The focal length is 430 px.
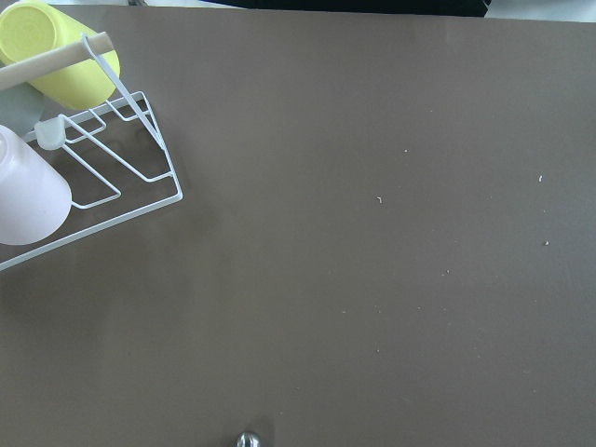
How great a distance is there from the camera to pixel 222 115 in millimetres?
487

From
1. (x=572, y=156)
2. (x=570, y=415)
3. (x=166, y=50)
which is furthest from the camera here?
(x=166, y=50)

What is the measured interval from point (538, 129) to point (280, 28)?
31.8cm

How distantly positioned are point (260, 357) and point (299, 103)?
10.92 inches

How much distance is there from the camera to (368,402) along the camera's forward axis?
412 mm

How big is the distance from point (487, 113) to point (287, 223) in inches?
10.20

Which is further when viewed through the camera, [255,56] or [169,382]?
[255,56]

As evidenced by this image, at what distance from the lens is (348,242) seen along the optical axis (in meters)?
0.451

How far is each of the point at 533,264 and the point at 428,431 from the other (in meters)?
0.199

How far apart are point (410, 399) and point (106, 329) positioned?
0.304m

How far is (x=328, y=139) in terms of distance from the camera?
48.0 cm

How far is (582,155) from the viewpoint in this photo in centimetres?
47.5

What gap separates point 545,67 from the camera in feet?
1.649

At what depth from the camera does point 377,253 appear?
44.8 centimetres

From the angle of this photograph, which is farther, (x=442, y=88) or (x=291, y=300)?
(x=442, y=88)

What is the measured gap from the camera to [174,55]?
506 mm

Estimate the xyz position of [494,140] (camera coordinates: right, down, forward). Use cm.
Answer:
(21.7, -9.5, 48.0)

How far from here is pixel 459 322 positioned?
0.431 m

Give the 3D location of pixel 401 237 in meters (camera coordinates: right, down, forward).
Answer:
(0.108, 0.011, 0.453)

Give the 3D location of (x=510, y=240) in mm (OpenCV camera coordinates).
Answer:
(221, 15, 452)

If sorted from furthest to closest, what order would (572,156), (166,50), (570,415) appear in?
(166,50)
(572,156)
(570,415)

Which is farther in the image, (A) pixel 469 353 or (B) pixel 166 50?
(B) pixel 166 50

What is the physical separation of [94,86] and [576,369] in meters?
0.524
